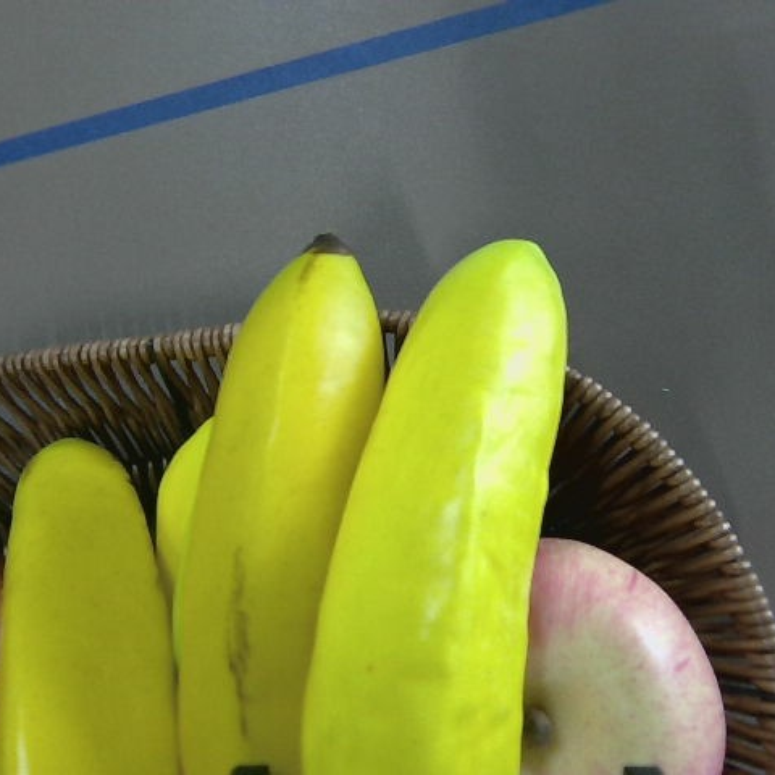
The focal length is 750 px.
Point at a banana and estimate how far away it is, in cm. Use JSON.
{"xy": [422, 628], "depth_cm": 13.2}
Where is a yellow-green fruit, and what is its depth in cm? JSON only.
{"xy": [84, 669], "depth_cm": 16.9}
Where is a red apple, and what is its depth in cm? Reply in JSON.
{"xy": [624, 698], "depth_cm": 15.6}
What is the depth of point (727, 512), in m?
0.233
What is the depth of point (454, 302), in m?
0.167
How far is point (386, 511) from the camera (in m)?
0.143
